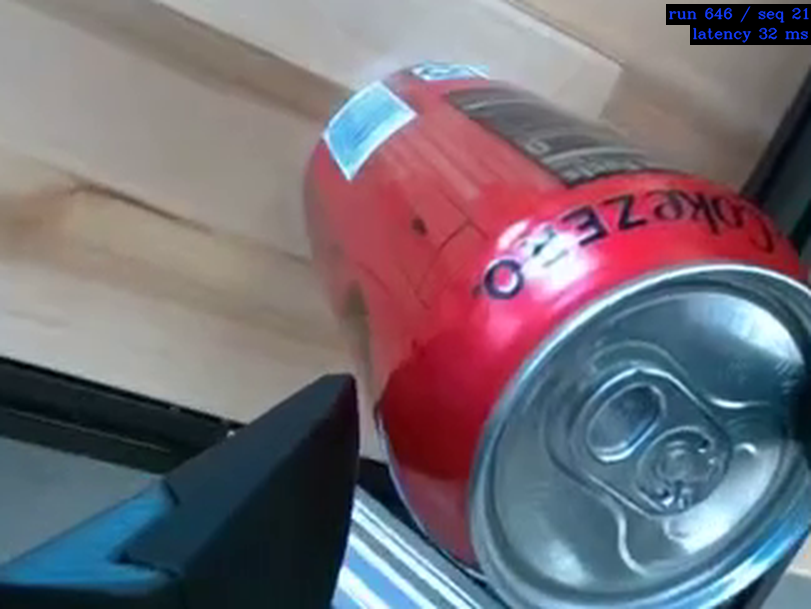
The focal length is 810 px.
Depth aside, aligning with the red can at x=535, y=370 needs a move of 0.9 cm to the left and 1.3 cm up.
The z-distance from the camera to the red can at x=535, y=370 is 9.2 cm.
